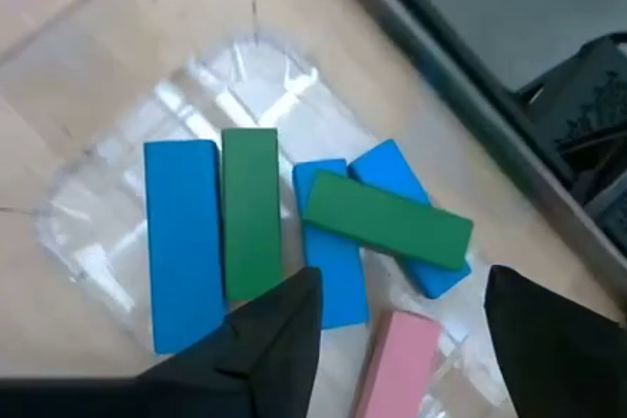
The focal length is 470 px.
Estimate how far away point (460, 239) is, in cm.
20.5
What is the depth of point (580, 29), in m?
1.20
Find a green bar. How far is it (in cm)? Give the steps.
Position in the image: (251, 212)
Opposite edges: (222, 215), (279, 212)
Apparent span = sqrt((279 - 222)^2 + (215 - 212)^2) = 57 px
Physical span: about 2.4 cm
Distance = focal length * physical span / apparent span = 470 * 2.4 / 57 = 19.8 cm
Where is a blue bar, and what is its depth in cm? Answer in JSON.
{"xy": [182, 242], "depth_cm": 19.5}
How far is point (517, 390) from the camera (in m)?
0.09
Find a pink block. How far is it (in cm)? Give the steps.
Position in the image: (388, 368)
Opposite edges: (363, 381), (423, 397)
Apparent span = sqrt((423 - 363)^2 + (397 - 381)^2) = 62 px
Physical span: about 2.8 cm
Distance = focal length * physical span / apparent span = 470 * 2.8 / 62 = 21.2 cm
